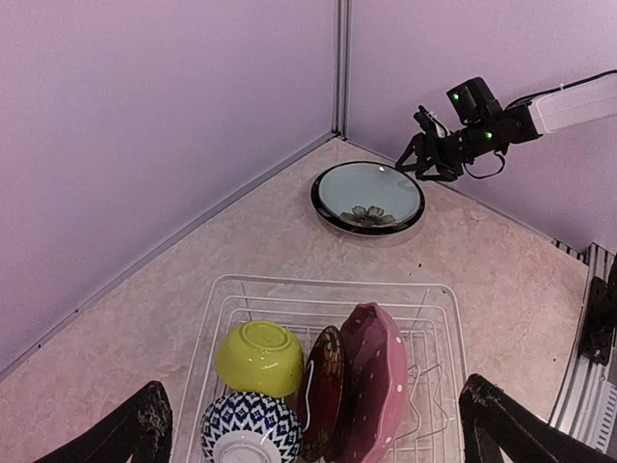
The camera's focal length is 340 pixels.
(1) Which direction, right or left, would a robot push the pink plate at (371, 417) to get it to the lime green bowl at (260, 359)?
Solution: left
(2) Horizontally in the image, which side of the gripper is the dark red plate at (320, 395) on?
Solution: right
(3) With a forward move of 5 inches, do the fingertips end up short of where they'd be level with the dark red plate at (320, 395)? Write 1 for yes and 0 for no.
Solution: 1
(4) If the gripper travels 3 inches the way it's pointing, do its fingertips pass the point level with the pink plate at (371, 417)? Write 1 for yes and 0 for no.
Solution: 0
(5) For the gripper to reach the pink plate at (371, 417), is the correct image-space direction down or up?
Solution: down
